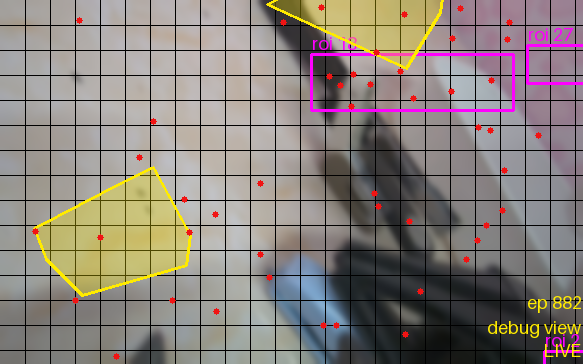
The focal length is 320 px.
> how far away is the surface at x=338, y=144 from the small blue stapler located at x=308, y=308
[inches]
4.5 inches
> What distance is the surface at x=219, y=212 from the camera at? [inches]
7.3 inches
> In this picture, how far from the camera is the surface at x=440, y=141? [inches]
12.1 inches
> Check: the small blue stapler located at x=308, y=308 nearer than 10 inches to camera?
yes
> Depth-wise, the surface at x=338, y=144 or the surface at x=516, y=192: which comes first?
the surface at x=338, y=144
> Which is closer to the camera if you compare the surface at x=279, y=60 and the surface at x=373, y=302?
the surface at x=373, y=302
